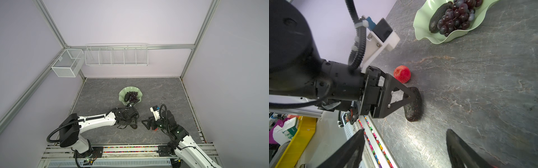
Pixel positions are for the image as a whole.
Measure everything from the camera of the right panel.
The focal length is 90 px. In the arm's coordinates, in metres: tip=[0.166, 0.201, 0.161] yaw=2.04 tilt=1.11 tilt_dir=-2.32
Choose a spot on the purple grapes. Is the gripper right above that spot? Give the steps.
Purple grapes: at (456, 16)
Where the gripper would land: (444, 137)
Error right in the picture ≈ 0.100 m
Error up in the picture ≈ 0.251 m
Picture right, in the arm's axes = (cos(yaw), sin(yaw)) = (cos(2.04), sin(2.04)) = (-0.452, 0.892)
Picture up, in the arm's axes = (-sin(yaw), cos(yaw)) = (-0.892, -0.452)
Move = error right × picture right + error up × picture up = 0.100 × (-0.452, 0.892) + 0.251 × (-0.892, -0.452) = (-0.269, -0.024) m
Goal = tip + move = (0.166, 0.201) + (-0.269, -0.024) = (-0.103, 0.177) m
Length of the move = √((-0.269)² + (-0.024)²) = 0.270 m
Lined up (within 0.02 m)? 0.270 ≥ 0.02, so no
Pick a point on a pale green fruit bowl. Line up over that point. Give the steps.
Pale green fruit bowl: at (423, 21)
Where the gripper would land: (444, 137)
Error right in the picture ≈ 0.011 m (as if seen from straight overhead; perspective puts the point's pixel left of the landing spot)
Error up in the picture ≈ 0.334 m
Picture right, in the arm's axes = (cos(yaw), sin(yaw)) = (cos(2.04), sin(2.04)) = (-0.452, 0.892)
Picture up, in the arm's axes = (-sin(yaw), cos(yaw)) = (-0.892, -0.452)
Move = error right × picture right + error up × picture up = 0.011 × (-0.452, 0.892) + 0.334 × (-0.892, -0.452) = (-0.303, -0.141) m
Goal = tip + move = (0.166, 0.201) + (-0.303, -0.141) = (-0.137, 0.060) m
Length of the move = √((-0.303)² + (-0.141)²) = 0.334 m
Already lined up (within 0.02 m)? 0.334 ≥ 0.02, so no
